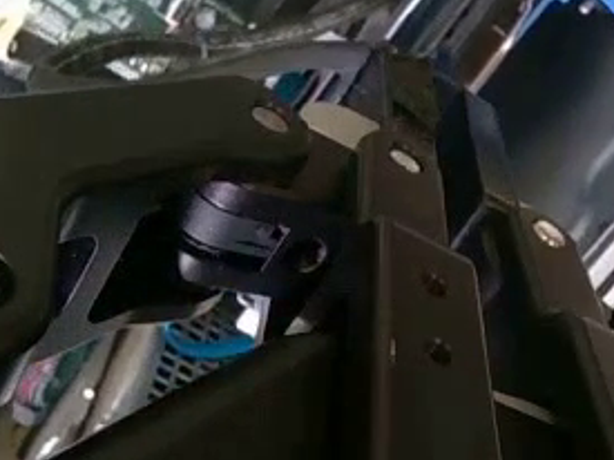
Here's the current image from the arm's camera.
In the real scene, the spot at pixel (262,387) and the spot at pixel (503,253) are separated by 2 inches, point to point.
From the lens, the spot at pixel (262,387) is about 3 inches away.
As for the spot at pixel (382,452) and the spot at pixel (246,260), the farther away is the spot at pixel (246,260).
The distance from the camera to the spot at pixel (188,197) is 4 inches.
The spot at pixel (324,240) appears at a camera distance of 4 inches.
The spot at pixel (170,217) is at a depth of 4 inches.
